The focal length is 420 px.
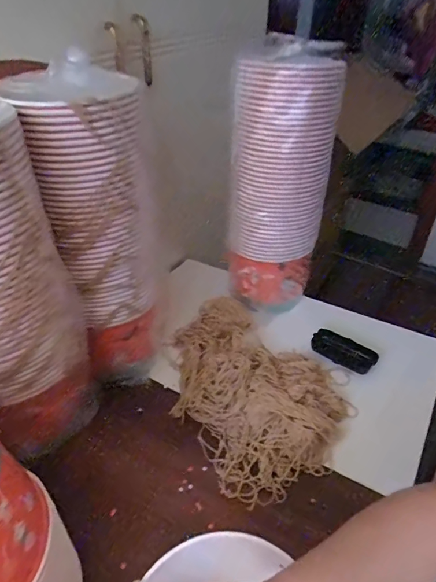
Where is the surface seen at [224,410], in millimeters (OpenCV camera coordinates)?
(9, 173, 607)

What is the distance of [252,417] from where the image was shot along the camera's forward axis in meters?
0.584

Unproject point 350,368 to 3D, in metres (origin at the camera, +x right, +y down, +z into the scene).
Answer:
(0.229, 0.135, 0.726)

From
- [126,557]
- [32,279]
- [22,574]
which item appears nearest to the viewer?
[22,574]

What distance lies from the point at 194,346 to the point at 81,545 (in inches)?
12.34

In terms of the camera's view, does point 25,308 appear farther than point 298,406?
No

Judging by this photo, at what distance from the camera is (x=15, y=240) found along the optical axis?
15.98 inches

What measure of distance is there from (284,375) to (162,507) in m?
0.257

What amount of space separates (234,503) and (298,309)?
1.347ft

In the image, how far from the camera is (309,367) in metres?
0.684

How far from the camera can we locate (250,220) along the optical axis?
0.780 m

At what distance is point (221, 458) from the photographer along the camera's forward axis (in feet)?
1.895

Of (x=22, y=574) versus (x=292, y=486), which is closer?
(x=22, y=574)

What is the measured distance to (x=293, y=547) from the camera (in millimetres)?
498

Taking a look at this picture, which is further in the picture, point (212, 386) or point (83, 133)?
point (212, 386)

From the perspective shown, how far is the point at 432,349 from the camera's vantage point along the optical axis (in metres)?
0.793

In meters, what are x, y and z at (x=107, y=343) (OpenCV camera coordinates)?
(-0.165, 0.078, 0.624)

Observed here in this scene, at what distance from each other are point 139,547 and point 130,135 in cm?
48.7

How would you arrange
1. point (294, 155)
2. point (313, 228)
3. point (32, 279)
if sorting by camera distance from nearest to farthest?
point (32, 279), point (294, 155), point (313, 228)

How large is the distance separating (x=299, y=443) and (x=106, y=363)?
30.2 centimetres

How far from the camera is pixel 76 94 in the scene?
0.417 m

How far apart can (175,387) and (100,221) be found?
0.306m

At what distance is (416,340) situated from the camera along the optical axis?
0.807 m
